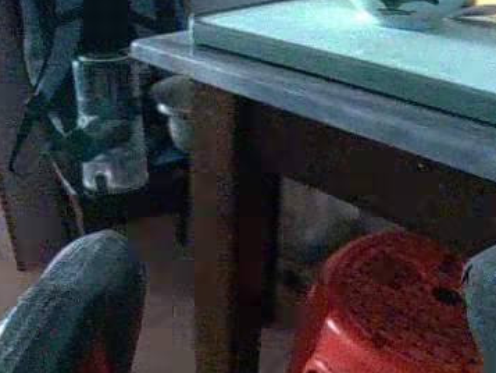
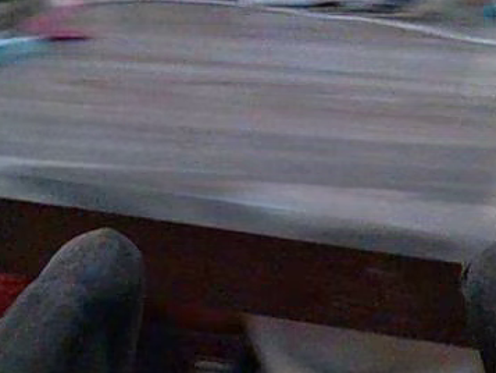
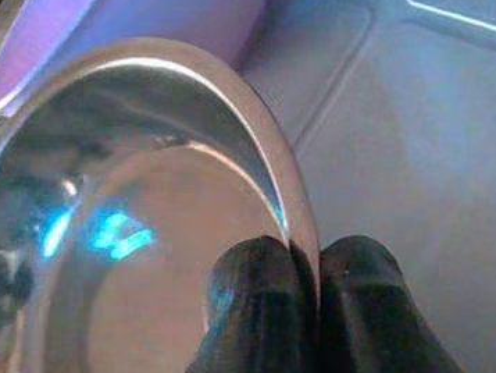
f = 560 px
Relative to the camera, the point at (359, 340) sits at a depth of 6.7 centimeters.
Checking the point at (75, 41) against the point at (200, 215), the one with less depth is the point at (200, 215).
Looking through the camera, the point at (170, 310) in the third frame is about 15.4 centimeters away.
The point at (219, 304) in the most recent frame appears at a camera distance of 8.0 centimeters.
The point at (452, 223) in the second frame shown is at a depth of 22.7 centimeters.
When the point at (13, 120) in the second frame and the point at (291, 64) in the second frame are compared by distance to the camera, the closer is the point at (13, 120) in the second frame.
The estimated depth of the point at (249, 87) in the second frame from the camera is 35.4 centimeters.
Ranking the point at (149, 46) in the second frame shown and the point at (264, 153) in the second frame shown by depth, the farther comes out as the point at (149, 46) in the second frame shown.
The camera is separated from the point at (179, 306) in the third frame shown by 15.2 centimeters.
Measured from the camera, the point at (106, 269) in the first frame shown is 8.3 centimeters away.
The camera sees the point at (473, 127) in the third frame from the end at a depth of 34.8 centimeters.
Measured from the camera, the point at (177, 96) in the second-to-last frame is 33.2 centimeters away.
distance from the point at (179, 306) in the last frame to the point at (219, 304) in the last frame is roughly 7.5 centimeters
